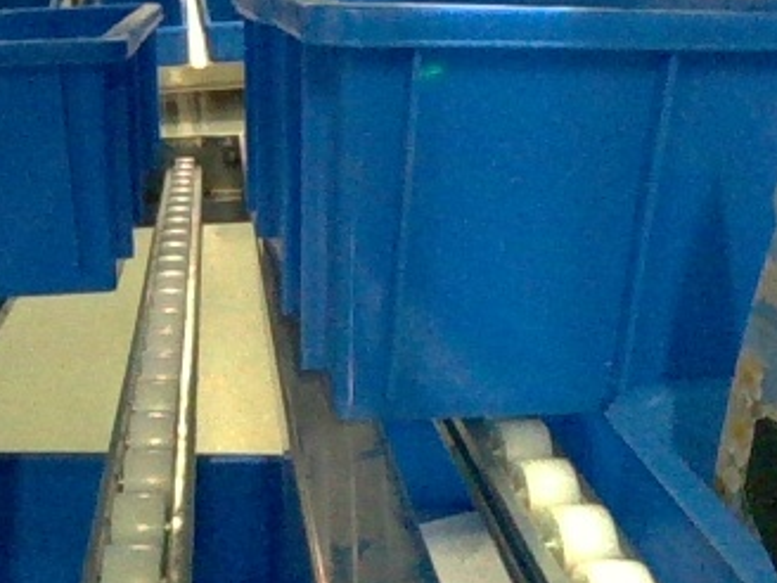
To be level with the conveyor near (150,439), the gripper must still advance 271 mm.
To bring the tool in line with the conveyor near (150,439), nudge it left.
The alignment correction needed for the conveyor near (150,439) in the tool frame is 69 mm to the left and 244 mm down.
